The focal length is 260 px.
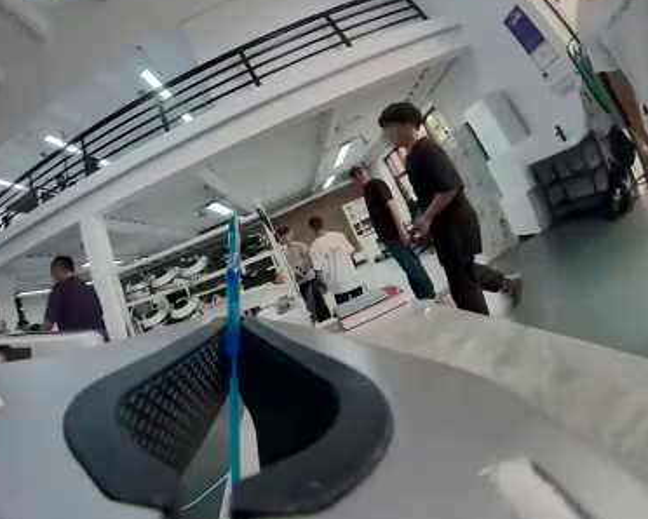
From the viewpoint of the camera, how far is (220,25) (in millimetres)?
2636

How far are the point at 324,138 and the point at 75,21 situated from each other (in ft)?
17.00

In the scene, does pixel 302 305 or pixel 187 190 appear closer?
pixel 302 305

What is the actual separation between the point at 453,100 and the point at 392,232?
2.59 meters

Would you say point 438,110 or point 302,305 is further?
point 438,110

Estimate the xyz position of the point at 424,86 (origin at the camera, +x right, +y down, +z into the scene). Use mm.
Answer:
(1844, -2693, 3842)

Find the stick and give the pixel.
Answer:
[234, 272]

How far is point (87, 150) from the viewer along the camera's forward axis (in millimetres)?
2670

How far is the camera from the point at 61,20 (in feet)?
5.66

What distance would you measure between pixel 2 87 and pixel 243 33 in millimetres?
5282

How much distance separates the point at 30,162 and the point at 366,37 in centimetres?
850.1

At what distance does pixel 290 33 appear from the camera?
2681 millimetres

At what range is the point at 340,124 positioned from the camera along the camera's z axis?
404.0 centimetres

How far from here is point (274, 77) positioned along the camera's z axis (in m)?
2.65

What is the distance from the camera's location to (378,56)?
2.56 metres

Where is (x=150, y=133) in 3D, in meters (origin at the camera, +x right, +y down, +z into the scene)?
(-2.172, -1.573, 2.570)

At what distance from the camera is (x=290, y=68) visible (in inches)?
104.72
